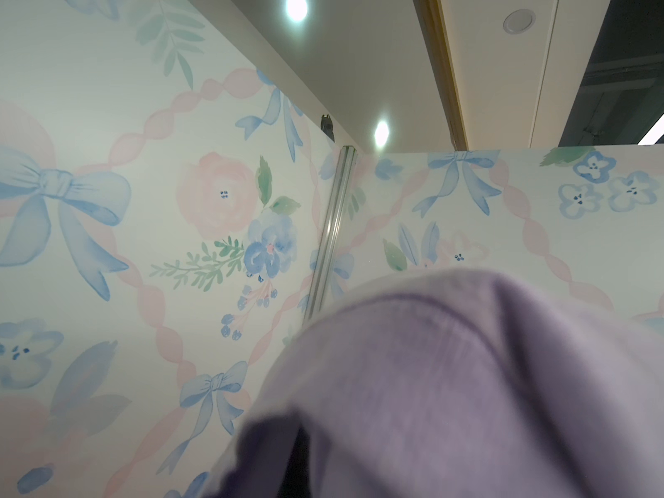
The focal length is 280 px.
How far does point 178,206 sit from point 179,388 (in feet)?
0.937

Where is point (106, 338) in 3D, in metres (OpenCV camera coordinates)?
(-0.302, 0.112, 0.367)

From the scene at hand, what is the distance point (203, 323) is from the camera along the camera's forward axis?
0.489m

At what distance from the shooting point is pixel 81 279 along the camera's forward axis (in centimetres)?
33.8

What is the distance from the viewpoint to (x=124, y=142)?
357 millimetres

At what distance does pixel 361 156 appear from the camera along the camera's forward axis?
0.762m

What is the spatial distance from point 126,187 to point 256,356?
1.303ft

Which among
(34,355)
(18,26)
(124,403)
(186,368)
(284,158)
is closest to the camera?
(18,26)

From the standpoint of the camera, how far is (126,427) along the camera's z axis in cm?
40.3

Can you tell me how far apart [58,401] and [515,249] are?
2.417ft

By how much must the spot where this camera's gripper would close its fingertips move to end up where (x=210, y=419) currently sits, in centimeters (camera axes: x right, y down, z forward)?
(-23.3, 25.4, 43.5)

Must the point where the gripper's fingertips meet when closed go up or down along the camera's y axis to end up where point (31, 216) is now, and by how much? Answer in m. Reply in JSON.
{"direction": "up", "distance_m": 0.085}

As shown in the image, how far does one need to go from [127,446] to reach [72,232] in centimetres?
30.6

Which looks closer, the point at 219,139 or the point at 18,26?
the point at 18,26

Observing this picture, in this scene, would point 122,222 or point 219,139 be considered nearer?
point 122,222

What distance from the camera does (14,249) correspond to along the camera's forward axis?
288mm

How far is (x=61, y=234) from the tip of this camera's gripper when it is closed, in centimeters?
38.8

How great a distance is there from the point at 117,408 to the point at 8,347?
0.155m

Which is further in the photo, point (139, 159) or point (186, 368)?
point (186, 368)

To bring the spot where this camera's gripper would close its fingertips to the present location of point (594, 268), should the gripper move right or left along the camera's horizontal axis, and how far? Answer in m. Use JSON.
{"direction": "right", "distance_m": 0.442}

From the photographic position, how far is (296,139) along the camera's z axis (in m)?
0.619

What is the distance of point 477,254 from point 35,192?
2.223 feet

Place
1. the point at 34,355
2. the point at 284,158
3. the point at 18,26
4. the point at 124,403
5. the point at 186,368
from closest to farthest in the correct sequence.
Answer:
the point at 18,26 < the point at 34,355 < the point at 124,403 < the point at 186,368 < the point at 284,158

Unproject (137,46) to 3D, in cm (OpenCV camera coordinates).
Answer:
(-24.7, -24.1, 35.6)

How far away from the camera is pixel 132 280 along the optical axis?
1.265 feet

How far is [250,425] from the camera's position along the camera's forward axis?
0.084 meters

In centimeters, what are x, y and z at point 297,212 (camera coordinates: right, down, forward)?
(-8.1, -8.0, 65.6)
